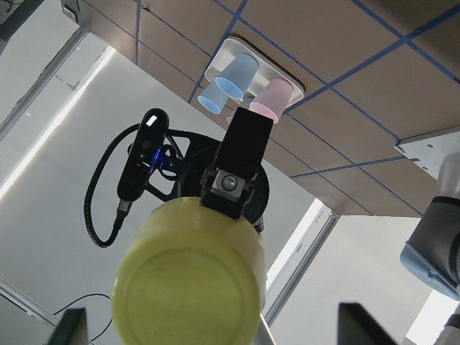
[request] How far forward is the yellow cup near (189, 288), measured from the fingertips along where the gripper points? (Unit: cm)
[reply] 1.9cm
